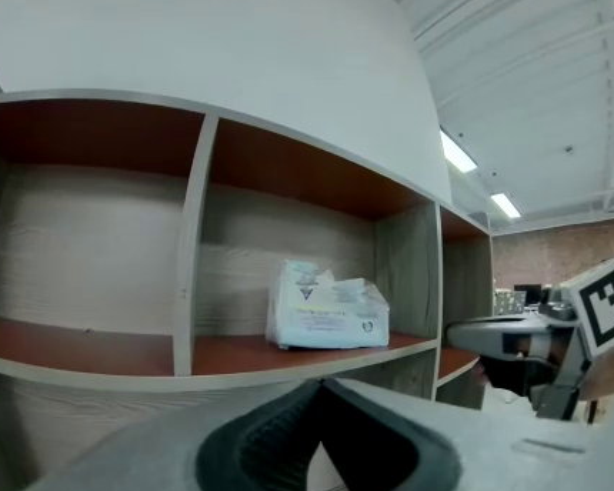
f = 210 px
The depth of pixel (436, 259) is 27.9 centimeters.
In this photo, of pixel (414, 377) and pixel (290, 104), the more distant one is pixel (290, 104).
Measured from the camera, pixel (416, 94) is 61.1 centimeters away.
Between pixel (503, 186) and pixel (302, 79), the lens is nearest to pixel (302, 79).
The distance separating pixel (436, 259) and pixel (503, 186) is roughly 384.4 centimeters.
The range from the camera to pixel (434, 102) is 168.8 centimeters.
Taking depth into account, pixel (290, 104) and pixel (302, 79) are 8.5 centimeters apart.
